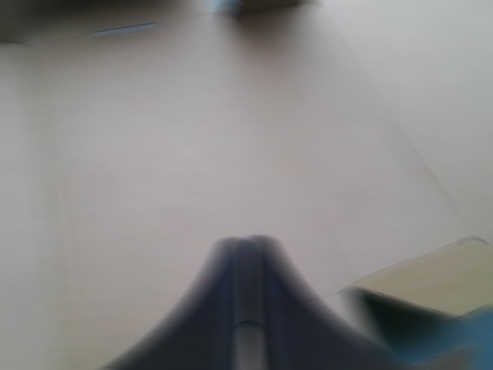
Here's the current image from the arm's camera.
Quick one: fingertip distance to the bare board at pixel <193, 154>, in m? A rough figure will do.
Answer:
0.19 m.
